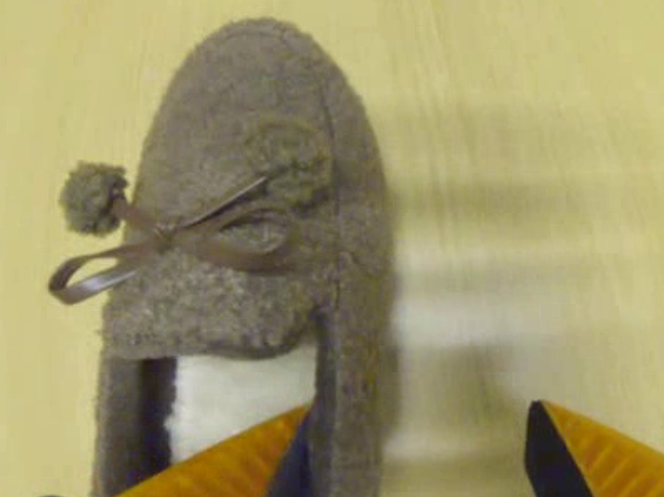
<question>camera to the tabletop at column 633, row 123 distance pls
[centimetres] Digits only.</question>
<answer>20.3</answer>
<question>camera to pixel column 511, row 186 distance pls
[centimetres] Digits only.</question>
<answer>20.2</answer>
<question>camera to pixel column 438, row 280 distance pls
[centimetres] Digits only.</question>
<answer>19.4</answer>
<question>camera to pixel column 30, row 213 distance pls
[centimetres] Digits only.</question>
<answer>22.2</answer>
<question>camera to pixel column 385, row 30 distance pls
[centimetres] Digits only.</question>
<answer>23.2</answer>
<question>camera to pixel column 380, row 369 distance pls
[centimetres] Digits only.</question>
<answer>18.5</answer>
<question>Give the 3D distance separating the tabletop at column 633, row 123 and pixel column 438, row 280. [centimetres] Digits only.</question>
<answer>12.0</answer>
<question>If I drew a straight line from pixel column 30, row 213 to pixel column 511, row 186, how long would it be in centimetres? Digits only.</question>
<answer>21.5</answer>
